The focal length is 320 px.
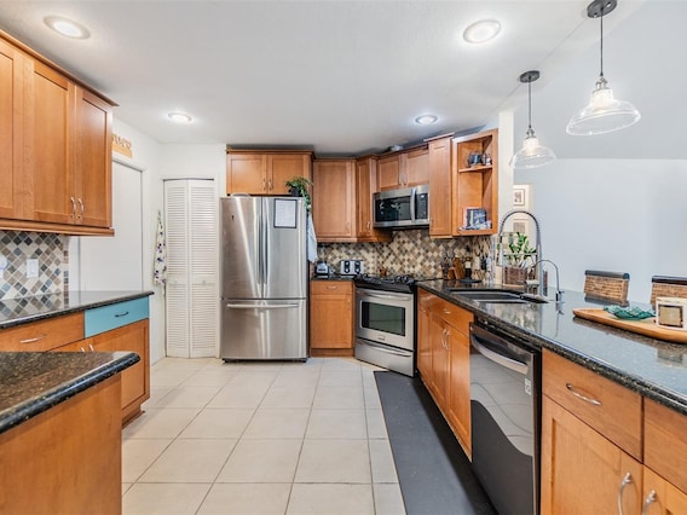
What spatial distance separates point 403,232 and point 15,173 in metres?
3.28

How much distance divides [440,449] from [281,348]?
194cm

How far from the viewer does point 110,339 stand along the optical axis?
205cm

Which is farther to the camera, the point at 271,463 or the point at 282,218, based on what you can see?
the point at 282,218

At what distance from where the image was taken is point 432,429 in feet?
7.04

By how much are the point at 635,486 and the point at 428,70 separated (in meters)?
2.29

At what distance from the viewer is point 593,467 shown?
2.81 feet

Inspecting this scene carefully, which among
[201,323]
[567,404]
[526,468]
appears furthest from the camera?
[201,323]

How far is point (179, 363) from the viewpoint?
348 centimetres

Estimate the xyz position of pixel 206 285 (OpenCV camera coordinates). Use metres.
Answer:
(-1.54, 0.32, 3.65)

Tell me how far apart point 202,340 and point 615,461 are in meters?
3.67

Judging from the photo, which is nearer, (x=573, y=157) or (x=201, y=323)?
(x=201, y=323)

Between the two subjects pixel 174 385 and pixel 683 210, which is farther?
pixel 683 210

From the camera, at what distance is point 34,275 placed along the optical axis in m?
2.22

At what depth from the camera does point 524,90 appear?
239 cm

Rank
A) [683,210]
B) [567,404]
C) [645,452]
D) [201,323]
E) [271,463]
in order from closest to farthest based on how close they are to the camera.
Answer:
1. [645,452]
2. [567,404]
3. [271,463]
4. [201,323]
5. [683,210]

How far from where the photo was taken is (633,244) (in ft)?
15.2

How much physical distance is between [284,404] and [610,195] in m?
5.33

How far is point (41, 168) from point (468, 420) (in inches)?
111

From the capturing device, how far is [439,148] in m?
3.09

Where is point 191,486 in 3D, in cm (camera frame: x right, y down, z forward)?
(-77, 117, 165)

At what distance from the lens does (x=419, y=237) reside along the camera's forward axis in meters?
3.76

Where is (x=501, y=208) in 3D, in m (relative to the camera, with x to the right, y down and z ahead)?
(1.39, -0.43, 2.77)
